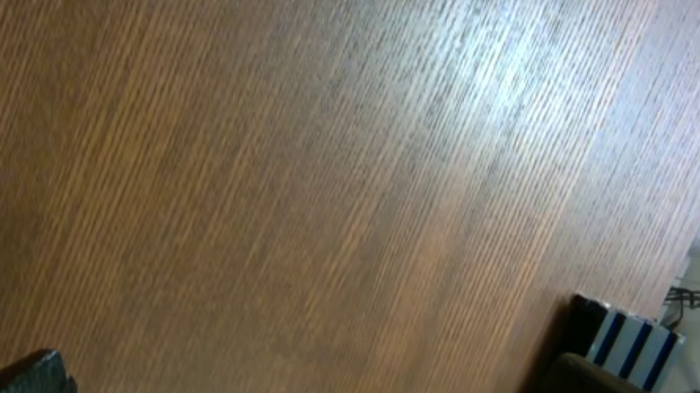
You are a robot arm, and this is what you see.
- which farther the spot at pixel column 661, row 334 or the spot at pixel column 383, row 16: the spot at pixel column 661, row 334
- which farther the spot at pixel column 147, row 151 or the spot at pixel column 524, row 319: the spot at pixel column 524, row 319
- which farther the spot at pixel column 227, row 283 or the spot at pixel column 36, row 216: the spot at pixel column 227, row 283
